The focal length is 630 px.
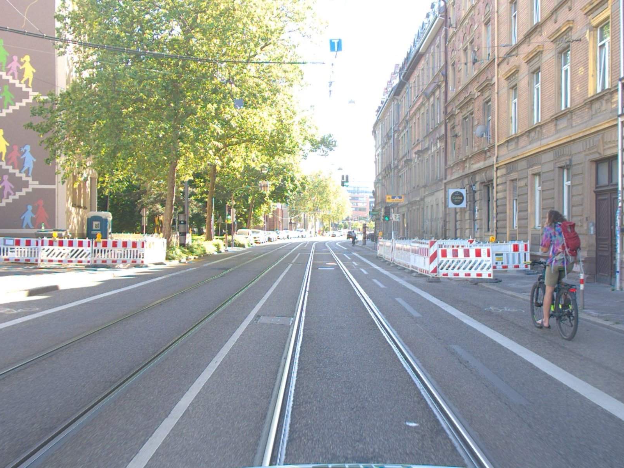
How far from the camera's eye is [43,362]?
7408 millimetres

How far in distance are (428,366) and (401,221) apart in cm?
5179

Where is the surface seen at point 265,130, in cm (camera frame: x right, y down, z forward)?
(-285, -599, 3845)

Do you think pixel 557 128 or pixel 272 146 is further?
pixel 272 146

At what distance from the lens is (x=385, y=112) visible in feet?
236

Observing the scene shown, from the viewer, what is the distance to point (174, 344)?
8410mm

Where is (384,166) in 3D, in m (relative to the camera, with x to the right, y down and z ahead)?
(8.67, -7.67, 74.96)

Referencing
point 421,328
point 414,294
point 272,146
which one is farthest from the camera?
point 272,146

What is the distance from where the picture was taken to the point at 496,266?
22.0 meters

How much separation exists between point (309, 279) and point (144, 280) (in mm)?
5044

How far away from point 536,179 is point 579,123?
14.7 feet

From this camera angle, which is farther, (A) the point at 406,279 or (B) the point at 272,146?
(B) the point at 272,146

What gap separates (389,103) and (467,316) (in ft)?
191

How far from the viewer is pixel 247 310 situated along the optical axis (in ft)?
38.8

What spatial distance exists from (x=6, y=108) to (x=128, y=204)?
48.9 metres

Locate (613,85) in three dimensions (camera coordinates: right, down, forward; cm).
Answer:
(796, -374, 1640)

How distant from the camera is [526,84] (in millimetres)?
23364

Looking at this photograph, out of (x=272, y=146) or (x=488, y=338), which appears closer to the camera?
(x=488, y=338)

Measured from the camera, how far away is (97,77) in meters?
22.9

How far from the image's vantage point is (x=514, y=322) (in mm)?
10410

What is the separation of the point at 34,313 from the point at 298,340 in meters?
5.56

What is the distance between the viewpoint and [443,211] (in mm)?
39271

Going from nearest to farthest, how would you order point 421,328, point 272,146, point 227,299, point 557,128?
point 421,328, point 227,299, point 557,128, point 272,146
